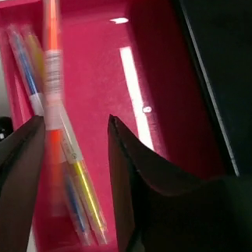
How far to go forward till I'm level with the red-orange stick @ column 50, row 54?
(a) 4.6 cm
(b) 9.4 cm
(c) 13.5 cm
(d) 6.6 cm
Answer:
(a)
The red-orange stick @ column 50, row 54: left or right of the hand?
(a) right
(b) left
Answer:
(b)
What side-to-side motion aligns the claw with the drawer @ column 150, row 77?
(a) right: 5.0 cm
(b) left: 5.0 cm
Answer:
(a)
